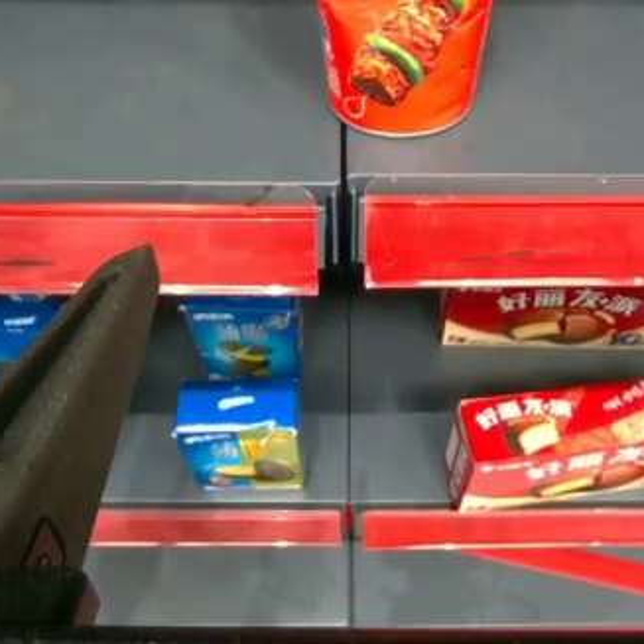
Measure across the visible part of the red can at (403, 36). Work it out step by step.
Actual size: about 6.1 cm
Edge pixels: (325, 36), (485, 36)
Apparent size = 485 - 325 = 160 px
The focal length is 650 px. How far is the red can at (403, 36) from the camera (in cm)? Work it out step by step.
Depth = focal length * actual size / apparent size = 650 * 6.1 / 160 = 24.8 cm
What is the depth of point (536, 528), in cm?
53.6
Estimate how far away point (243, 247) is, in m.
0.261
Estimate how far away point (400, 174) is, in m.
0.257
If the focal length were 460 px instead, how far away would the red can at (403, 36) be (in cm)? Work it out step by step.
Depth = focal length * actual size / apparent size = 460 * 6.1 / 160 = 17.5 cm
